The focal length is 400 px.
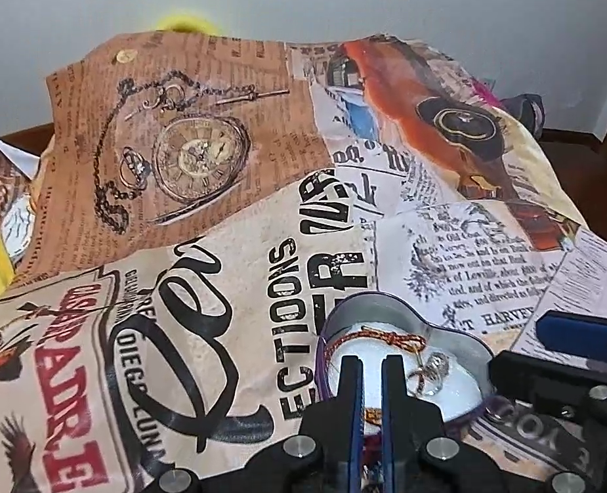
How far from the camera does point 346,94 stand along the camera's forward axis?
0.644m

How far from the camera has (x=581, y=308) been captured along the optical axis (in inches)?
10.04

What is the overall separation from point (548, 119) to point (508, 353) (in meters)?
2.031

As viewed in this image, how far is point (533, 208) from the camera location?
14.19 inches

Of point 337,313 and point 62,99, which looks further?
point 62,99

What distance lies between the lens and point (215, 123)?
0.515 metres

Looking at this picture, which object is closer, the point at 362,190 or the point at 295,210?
the point at 295,210

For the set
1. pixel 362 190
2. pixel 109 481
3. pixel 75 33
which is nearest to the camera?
pixel 109 481

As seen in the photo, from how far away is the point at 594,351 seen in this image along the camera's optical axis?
0.414 feet

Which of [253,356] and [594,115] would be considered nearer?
[253,356]

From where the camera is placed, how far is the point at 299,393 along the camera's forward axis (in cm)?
22.2

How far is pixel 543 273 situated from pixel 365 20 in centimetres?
126.2

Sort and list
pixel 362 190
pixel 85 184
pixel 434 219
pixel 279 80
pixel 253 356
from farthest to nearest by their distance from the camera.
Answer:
pixel 279 80, pixel 85 184, pixel 362 190, pixel 434 219, pixel 253 356

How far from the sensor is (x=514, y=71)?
1.462 meters

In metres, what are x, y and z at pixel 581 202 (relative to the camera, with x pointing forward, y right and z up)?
(1.427, 1.175, 0.207)

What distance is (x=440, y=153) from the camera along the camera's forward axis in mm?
571

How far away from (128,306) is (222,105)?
0.349 meters

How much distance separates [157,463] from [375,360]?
5.53 inches

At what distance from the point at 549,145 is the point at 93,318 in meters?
2.101

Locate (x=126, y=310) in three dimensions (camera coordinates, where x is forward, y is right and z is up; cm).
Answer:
(25.5, -12.2, -4.1)

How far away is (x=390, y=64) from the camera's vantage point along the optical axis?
67.3 cm

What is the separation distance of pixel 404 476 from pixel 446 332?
0.159 metres

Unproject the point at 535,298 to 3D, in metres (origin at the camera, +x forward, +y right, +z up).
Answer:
(0.271, 0.177, -0.039)
